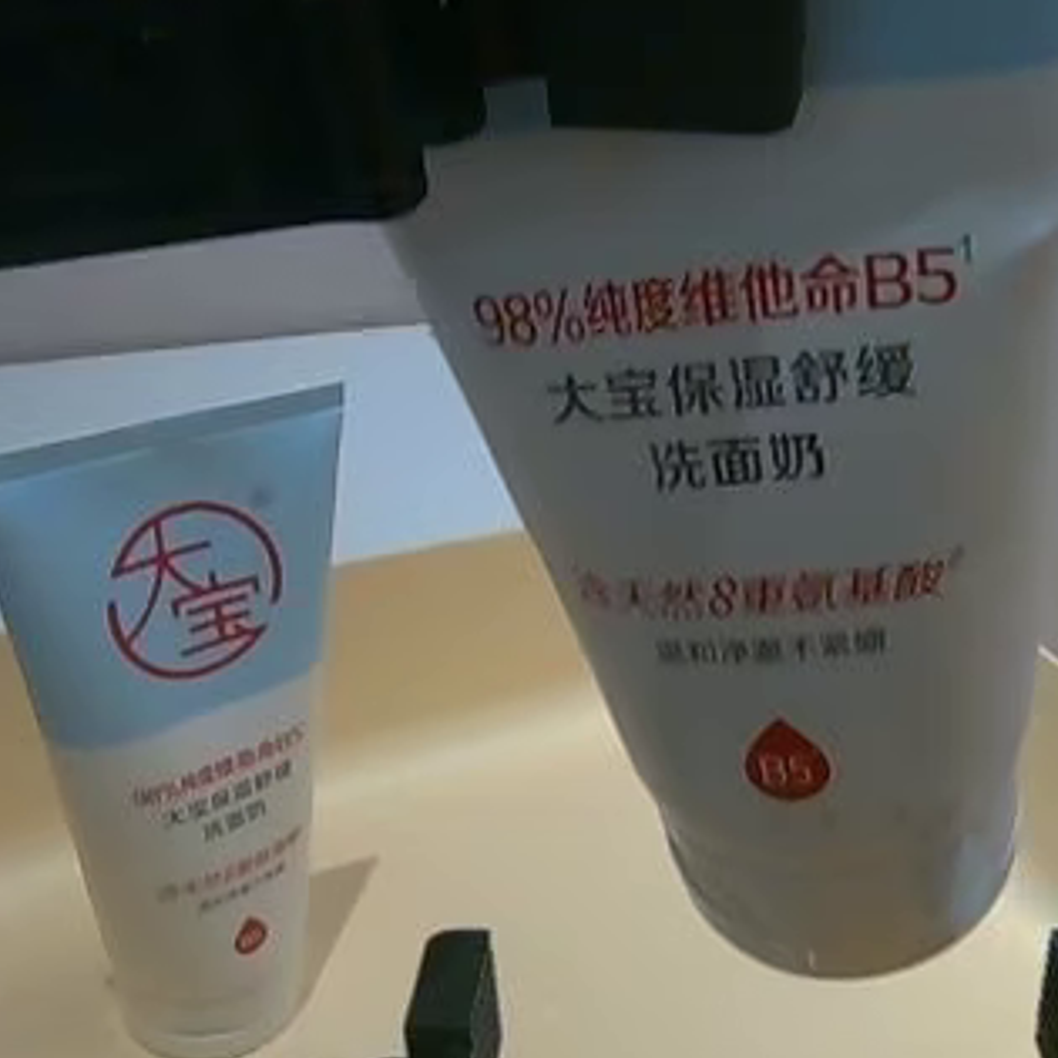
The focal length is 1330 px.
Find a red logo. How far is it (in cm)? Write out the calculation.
Position in the image: (196, 576)
Edge pixels: (194, 502), (194, 676)
Span in the image = 676 − 502 = 174 px
True span ≈ 3.7 cm
Depth = focal length × true span / span in the image = 1330 × 3.7 / 174 = 28.3 cm
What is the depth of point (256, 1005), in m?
0.339
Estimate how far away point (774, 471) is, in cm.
11.7
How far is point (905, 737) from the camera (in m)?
0.140
